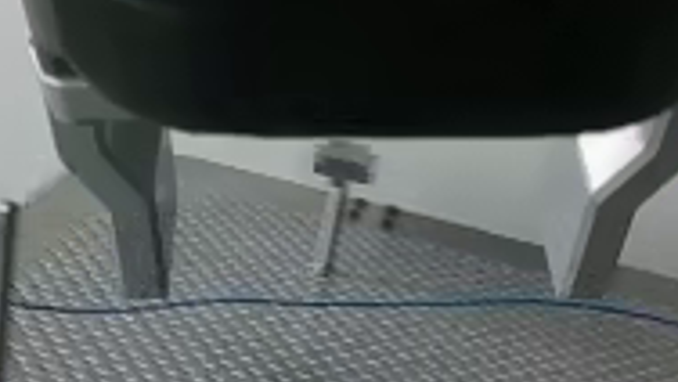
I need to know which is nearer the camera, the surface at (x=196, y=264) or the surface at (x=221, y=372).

It's the surface at (x=221, y=372).

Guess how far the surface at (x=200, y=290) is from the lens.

Close to 0.806 meters.

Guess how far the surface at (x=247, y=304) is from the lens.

Somewhere near 0.801 meters.

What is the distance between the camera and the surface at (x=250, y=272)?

Looks like 0.849 meters.

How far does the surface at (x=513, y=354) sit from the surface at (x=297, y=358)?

0.169 meters

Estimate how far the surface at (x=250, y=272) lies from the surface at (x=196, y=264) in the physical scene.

Estimated: 0.043 meters.

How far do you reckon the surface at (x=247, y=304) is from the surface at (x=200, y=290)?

Just about 0.037 meters.

